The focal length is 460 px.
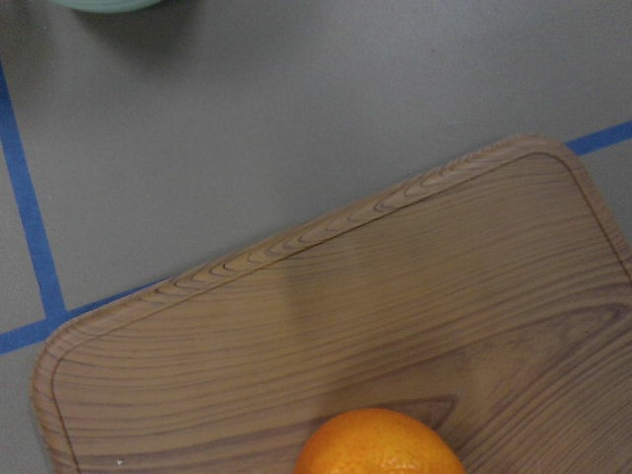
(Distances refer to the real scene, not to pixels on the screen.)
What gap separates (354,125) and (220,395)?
0.158m

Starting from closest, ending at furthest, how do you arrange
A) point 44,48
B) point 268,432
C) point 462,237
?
1. point 268,432
2. point 462,237
3. point 44,48

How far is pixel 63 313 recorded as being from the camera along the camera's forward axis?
0.231m

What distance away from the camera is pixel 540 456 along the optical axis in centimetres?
21.7

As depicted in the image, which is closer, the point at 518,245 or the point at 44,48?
the point at 518,245

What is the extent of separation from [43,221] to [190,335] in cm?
10.1

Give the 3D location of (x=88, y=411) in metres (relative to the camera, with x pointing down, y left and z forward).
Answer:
(0.080, 0.106, 0.213)

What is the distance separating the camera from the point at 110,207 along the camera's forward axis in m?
0.243

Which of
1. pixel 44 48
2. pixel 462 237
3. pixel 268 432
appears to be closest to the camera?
pixel 268 432

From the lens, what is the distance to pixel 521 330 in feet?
0.751

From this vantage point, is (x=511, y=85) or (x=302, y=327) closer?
(x=302, y=327)

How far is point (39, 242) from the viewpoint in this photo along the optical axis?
0.781 ft

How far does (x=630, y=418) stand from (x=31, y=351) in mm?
296

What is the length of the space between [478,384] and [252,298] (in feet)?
0.386

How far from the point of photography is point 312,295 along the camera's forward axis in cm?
22.7

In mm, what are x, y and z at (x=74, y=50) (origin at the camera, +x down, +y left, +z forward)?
(-108, 138, 261)

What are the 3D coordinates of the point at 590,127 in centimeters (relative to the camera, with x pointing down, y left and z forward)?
(-6.3, -15.5, 26.0)

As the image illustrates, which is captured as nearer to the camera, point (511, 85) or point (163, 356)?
point (163, 356)

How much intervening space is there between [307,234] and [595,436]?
170 millimetres

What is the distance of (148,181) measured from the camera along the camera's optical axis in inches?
9.72

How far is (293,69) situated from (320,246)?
0.106m

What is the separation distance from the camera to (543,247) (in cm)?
23.8

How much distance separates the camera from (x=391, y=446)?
177mm
